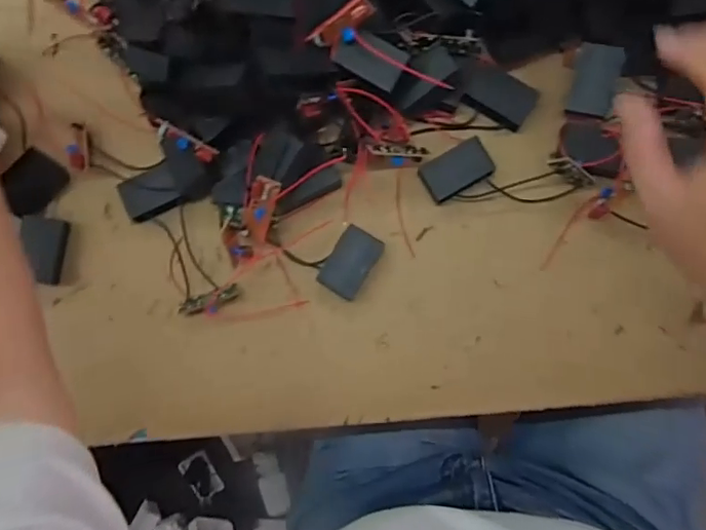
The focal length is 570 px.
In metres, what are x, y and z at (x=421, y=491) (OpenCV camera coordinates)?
(0.064, 0.211, 0.533)

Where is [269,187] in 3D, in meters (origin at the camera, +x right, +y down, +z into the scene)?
(-0.056, -0.052, 0.383)

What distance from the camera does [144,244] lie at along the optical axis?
42.8 centimetres

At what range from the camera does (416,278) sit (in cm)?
41.7

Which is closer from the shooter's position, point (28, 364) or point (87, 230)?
point (28, 364)

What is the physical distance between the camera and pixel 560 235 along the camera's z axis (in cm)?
41.2

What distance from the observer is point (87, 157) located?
42.5cm

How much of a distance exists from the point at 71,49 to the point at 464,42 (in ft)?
1.015

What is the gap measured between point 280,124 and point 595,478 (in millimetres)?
439

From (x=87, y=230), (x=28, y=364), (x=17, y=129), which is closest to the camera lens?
(x=28, y=364)

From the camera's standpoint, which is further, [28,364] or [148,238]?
[148,238]

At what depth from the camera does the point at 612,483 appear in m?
0.539

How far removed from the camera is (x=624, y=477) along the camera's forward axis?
0.541 meters

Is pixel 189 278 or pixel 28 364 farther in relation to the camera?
pixel 189 278

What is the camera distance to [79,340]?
0.425 m

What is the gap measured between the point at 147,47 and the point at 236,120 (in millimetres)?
73

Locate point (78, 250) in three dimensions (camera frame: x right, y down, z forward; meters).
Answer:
(-0.210, -0.011, 0.437)

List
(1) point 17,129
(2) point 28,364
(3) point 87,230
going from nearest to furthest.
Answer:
1. (2) point 28,364
2. (1) point 17,129
3. (3) point 87,230

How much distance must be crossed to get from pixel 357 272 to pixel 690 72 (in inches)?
8.98

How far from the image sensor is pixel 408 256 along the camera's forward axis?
419 mm

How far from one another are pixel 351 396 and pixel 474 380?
89 mm

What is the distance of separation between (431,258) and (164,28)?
236 millimetres

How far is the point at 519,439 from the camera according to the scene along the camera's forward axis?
0.591 metres
